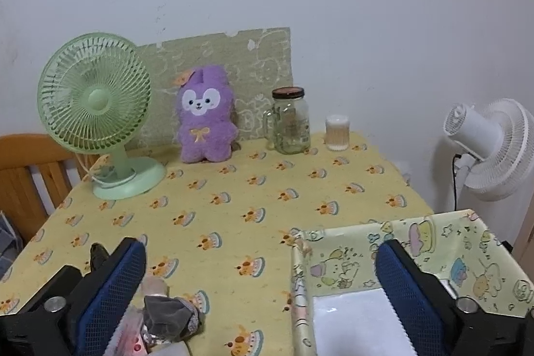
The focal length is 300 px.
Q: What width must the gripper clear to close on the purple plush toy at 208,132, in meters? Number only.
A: 0.119
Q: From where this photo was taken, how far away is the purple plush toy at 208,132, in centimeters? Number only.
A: 64.4
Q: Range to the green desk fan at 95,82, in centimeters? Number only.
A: 42.8
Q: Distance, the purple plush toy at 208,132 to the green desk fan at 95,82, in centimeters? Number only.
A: 27.7
